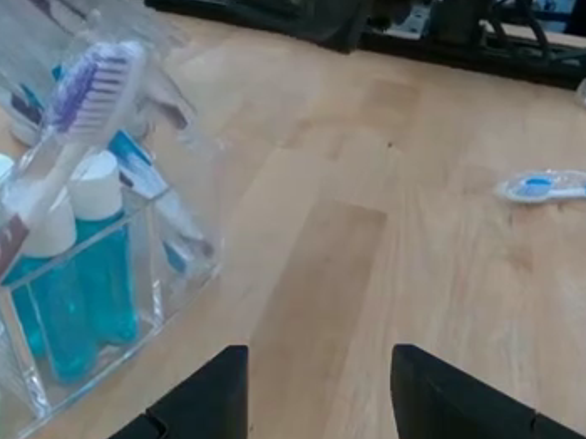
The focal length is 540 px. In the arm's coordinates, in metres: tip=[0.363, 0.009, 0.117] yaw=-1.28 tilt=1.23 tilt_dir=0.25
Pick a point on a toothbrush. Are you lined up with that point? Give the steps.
Toothbrush: pixel (533, 188)
Where the gripper would land if lowered vertically: below the picture
Offset right in the picture: about 0.189 m
Offset up in the picture: about 0.261 m
Picture right, in the arm's axes = (cos(yaw), sin(yaw)) = (cos(-1.28), sin(-1.28)) = (0.287, -0.958)
Picture up, in the arm's axes = (-sin(yaw), cos(yaw)) = (0.958, 0.287)
Move = offset right * picture right + offset up * picture up = 0.189 * (0.287, -0.958) + 0.261 * (0.958, 0.287) = (0.304, -0.106) m
New position = tip + move = (0.363, 0.009) + (0.304, -0.106) = (0.667, -0.097) m
Distance to move = sqrt(0.304^2 + (-0.106)^2) = 0.322 m
Lined up (within 0.02 m)? 0.322 >= 0.02, so no
